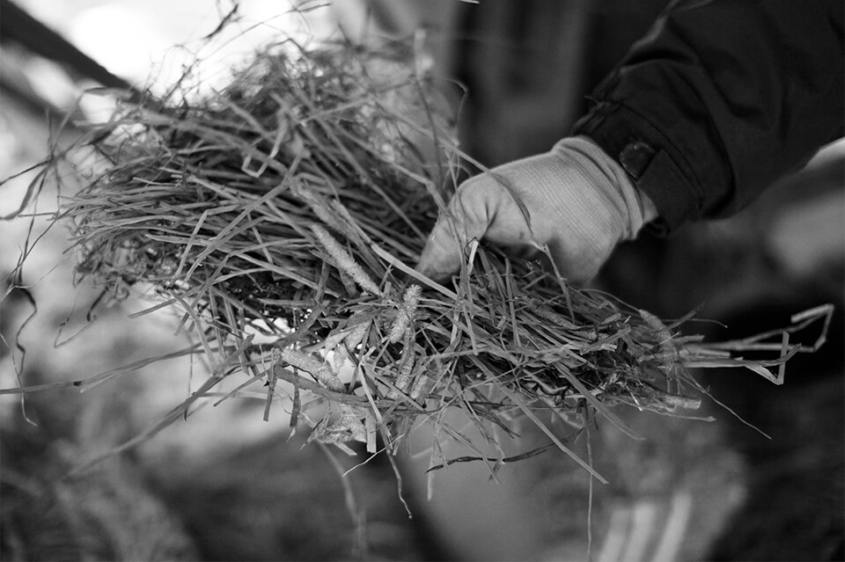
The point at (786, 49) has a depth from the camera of 0.56 m.
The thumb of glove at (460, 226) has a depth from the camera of 0.51 m.
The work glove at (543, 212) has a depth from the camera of 0.53 m.
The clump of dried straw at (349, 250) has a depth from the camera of 0.49 m.
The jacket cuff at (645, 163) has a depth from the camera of 0.55 m.
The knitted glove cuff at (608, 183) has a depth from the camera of 0.55 m.
